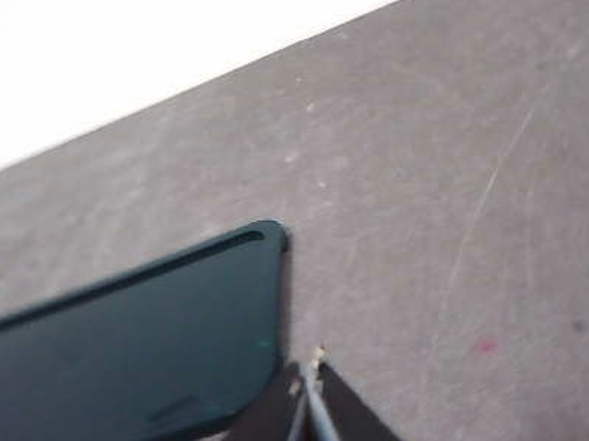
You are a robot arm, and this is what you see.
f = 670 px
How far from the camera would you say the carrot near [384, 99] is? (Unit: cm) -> Carrot not visible
